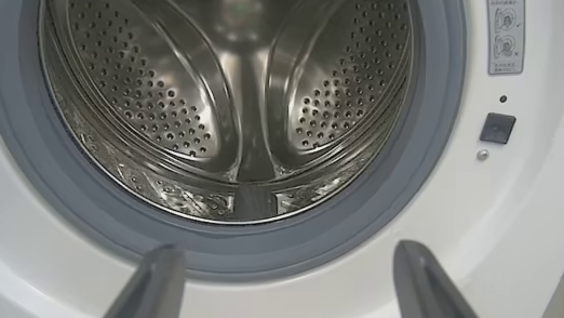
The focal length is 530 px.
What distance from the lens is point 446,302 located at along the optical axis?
0.271 feet

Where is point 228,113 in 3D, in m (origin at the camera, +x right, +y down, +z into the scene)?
(-0.075, -0.063, 0.770)

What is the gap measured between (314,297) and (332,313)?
23 millimetres

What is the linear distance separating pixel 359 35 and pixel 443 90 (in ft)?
1.127

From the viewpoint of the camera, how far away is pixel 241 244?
44.4 cm

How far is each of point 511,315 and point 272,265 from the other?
0.706 ft

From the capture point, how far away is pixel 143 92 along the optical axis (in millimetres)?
757

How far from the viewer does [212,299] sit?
0.448 m

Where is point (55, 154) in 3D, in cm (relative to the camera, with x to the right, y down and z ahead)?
(-17.2, -0.2, 40.4)

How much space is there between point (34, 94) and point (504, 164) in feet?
1.172

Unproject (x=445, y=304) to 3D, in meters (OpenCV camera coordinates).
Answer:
(0.027, 0.024, 0.082)

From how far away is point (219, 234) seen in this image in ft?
1.501

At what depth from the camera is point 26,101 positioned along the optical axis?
1.237 ft

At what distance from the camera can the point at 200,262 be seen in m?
0.433

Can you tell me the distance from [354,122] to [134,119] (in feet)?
1.039

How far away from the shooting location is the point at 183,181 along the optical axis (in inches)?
31.19

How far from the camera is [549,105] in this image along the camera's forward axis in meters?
0.383
